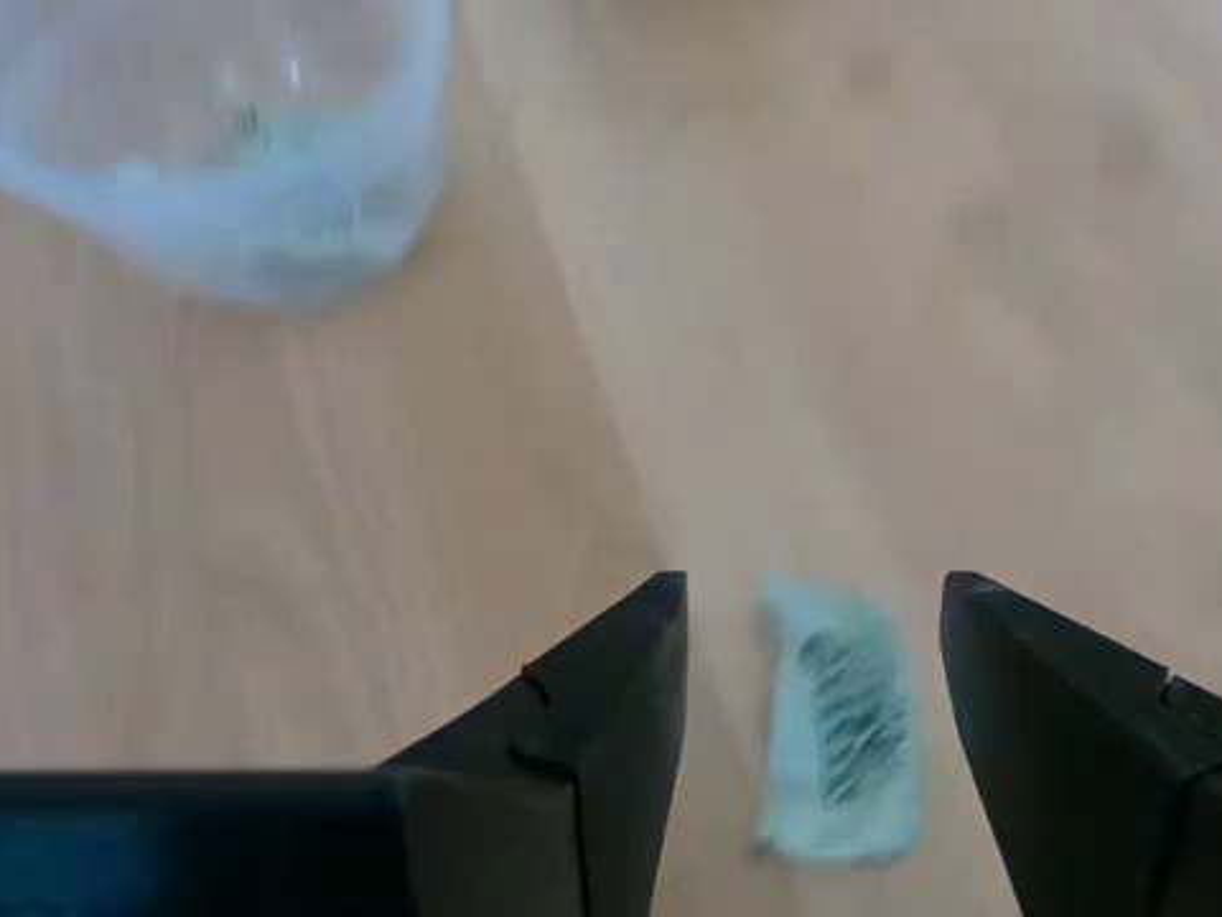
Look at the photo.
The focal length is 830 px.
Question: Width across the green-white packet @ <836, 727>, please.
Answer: Approx. 2.9 cm.

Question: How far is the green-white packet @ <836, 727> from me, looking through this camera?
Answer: Approx. 16.3 cm.

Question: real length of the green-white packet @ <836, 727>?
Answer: Approx. 5.2 cm.

